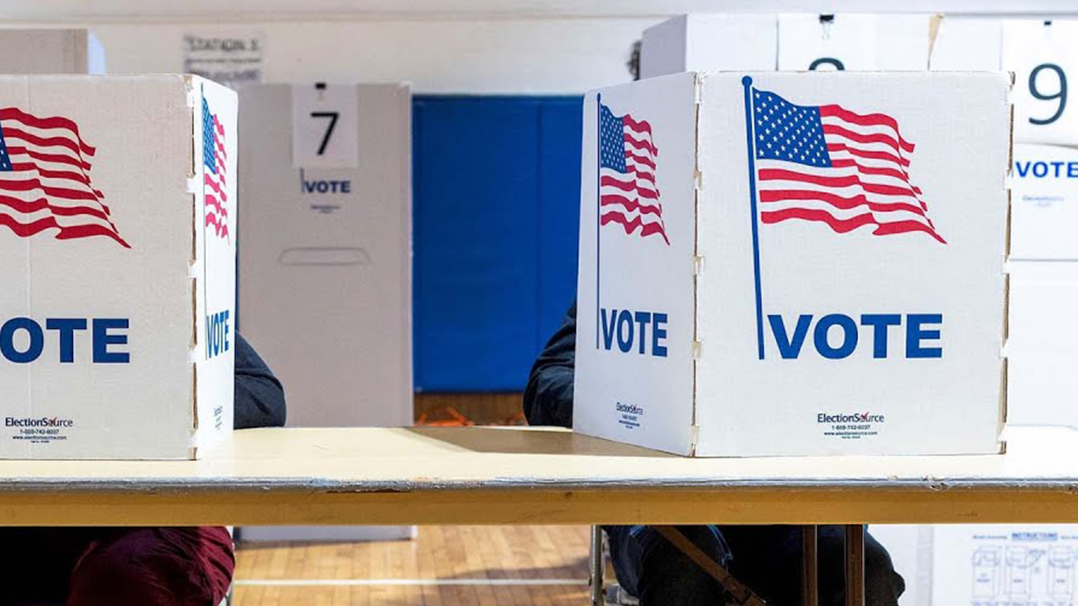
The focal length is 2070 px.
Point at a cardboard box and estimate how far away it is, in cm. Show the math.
Pixel: (795, 264)
Opposite edges: (579, 280), (1002, 249)
Apparent size = sqrt((1002 - 579)**2 + (280 - 249)**2) = 424 px
Real size ~ 49.2 cm
Distance from the camera = focal length * real size / apparent size = 2070 * 49.2 / 424 = 240.2 cm
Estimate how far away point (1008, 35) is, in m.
3.798
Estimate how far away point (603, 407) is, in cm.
256.3
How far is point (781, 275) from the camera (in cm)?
239.2
